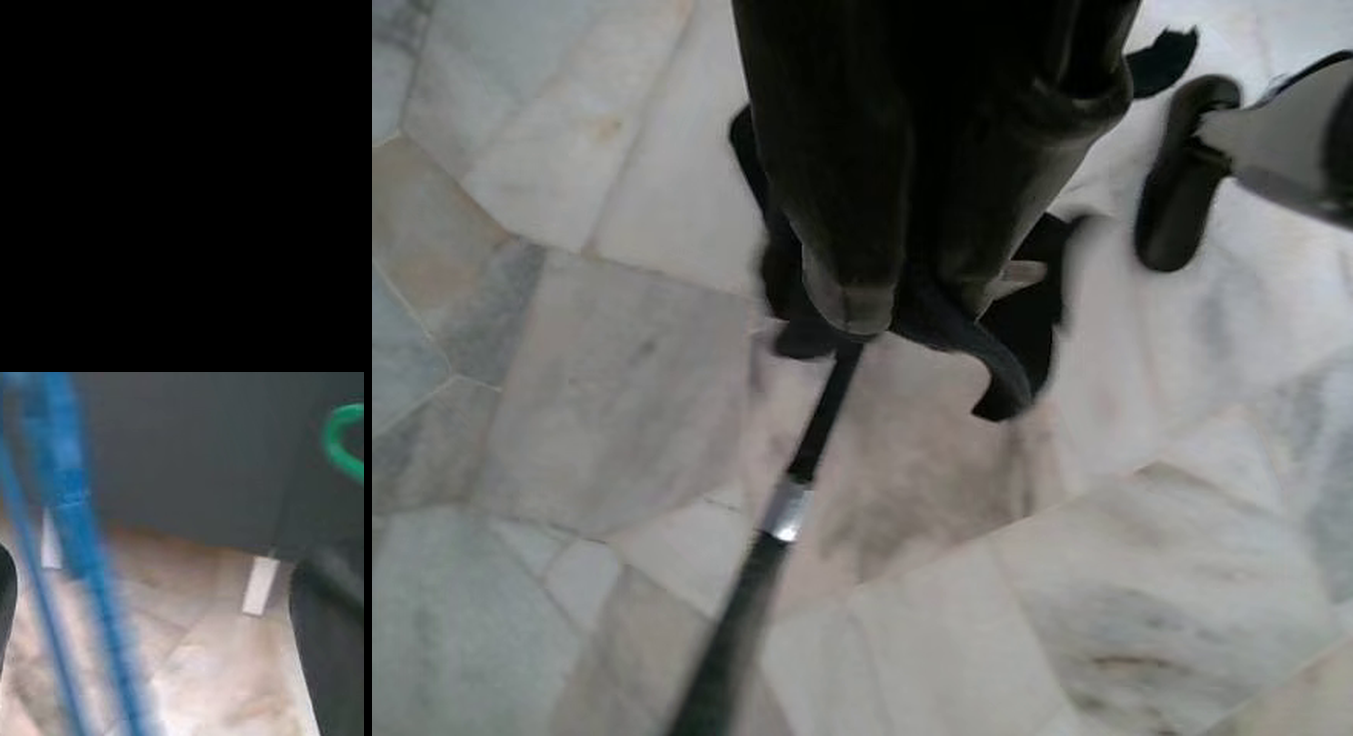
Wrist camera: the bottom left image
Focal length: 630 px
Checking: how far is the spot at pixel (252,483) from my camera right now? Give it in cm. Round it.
88 centimeters.
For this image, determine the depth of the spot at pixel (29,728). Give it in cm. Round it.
90 centimeters.
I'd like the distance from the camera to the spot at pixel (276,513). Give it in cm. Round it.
90 centimeters.
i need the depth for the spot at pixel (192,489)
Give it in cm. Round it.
90 centimeters.
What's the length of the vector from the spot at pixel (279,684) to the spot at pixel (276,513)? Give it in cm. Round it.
29 centimeters.
